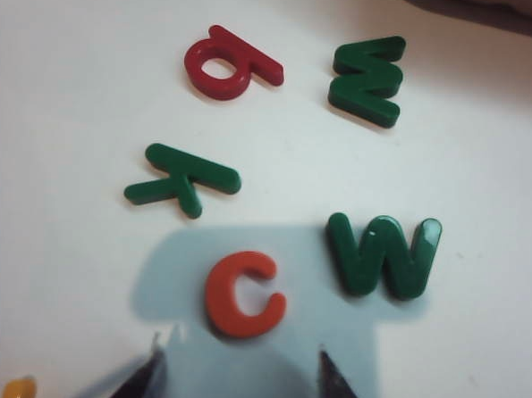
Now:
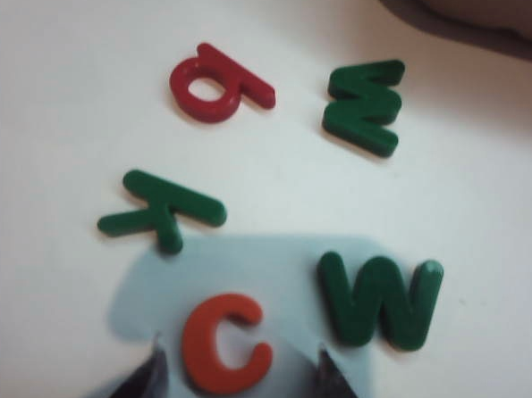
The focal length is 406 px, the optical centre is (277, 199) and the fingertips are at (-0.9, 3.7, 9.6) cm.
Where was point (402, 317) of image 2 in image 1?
[404, 268]
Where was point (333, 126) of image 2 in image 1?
[339, 99]
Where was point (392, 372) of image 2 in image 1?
[395, 318]
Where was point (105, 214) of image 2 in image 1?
[130, 184]
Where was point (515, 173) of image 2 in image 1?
[511, 139]
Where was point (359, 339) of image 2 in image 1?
[365, 289]
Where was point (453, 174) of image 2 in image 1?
[452, 141]
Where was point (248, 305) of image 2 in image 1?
[264, 261]
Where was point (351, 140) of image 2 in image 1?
[356, 112]
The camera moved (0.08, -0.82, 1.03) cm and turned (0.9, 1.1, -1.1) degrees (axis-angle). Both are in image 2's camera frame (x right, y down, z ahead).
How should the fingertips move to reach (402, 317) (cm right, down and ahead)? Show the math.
In image 1: (404, 268)
Lens distortion: small
With the camera's turn undone = (404, 268) rotated by (-0.9, -1.1, 1.1) degrees = (394, 277)
Disparity in y = 277 - 317 = -40 px
Pixels from centre = 277 - 199 = 78 px
Depth = (focal length × move down - pixels from centre × move ahead) / disparity = (406 × (-0.82) - 78 × 1.03) / (-40) = (-332.92 - 80.34) / (-40) = -413.26 / (-40) = 10.3 cm
Right of the camera = (x - centre x) × depth / focal length = (402 - 277) × 10.3 / 406 = 3.2 cm
Down from the camera = (y - centre y) × depth / focal length = (317 - 199) × 10.3 / 406 = 3.0 cm
From the fingertips = (right, down, depth) - fingertips = (3.2, 3.0, 10.3) - (-0.9, 3.7, 9.6) = (4.1, -0.7, 0.7) cm
Would the fingertips close on that exact spot? maybe
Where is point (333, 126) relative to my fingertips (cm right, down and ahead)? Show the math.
In image 1: (339, 99)
Lens distortion: small
With the camera's turn undone = (339, 99) rotated by (-0.9, -1.1, 1.1) degrees = (333, 107)
Disparity in y = 107 - 126 = -19 px
Pixels from centre = 107 - 199 = -92 px
Depth = (focal length × move down - pixels from centre × move ahead) / disparity = (406 × (-0.82) - (-92) × 1.03) / (-19) = (-332.92 - (-94.76)) / (-19) = -238.16 / (-19) = 12.5 cm
Right of the camera = (x - centre x) × depth / focal length = (333 - 277) × 12.5 / 406 = 1.7 cm
Down from the camera = (y - centre y) × depth / focal length = (126 - 199) × 12.5 / 406 = -2.2 cm
From the fingertips = (right, down, depth) - fingertips = (1.7, -2.2, 12.5) - (-0.9, 3.7, 9.6) = (2.6, -5.9, 2.9) cm
Would the fingertips close on that exact spot? no
